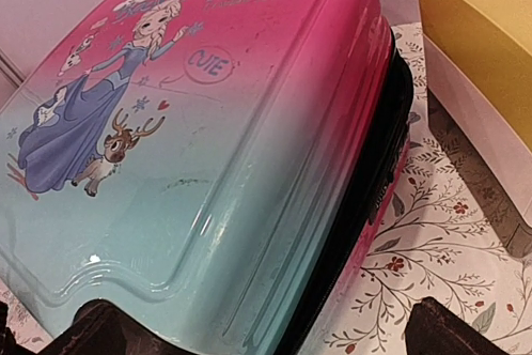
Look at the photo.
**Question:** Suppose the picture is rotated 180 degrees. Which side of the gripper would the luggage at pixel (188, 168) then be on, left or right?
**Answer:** right

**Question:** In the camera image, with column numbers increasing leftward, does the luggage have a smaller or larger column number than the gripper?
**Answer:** larger

